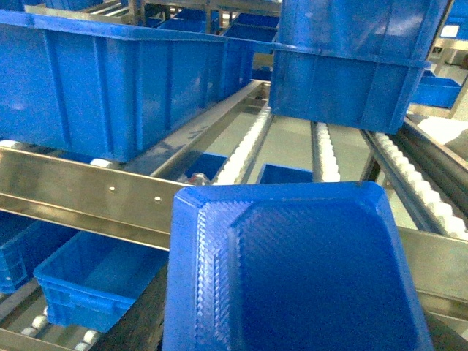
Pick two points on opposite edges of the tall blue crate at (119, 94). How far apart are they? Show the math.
Physical size ≈ 16.7 cm
Edge pixels: (112, 158), (127, 25)
Size in the image = sqrt((127 - 112)^2 + (158 - 25)^2) = 134 px
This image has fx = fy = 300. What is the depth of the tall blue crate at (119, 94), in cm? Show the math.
Distance from the camera = focal length * physical size / size in the image = 300 * 16.7 / 134 = 37.4 cm
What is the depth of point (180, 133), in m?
0.51
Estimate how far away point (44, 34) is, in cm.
33.1
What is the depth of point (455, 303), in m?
0.33
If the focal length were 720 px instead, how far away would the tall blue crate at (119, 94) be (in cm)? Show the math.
Distance from the camera = focal length * physical size / size in the image = 720 * 16.7 / 134 = 89.7 cm
